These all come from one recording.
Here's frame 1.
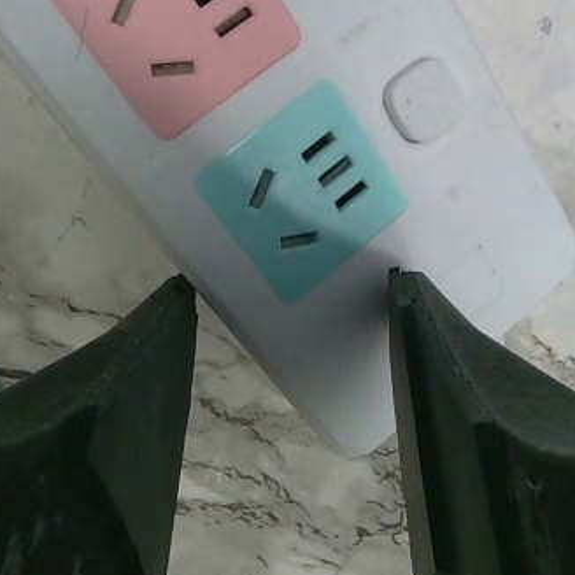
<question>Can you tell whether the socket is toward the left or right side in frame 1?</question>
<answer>Left.</answer>
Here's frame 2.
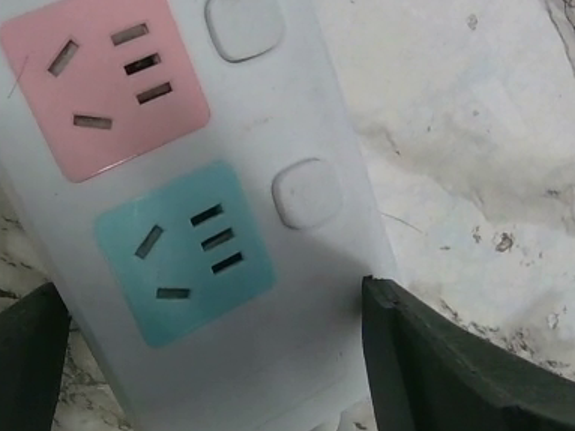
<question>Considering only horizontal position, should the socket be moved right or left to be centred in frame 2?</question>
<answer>Right.</answer>
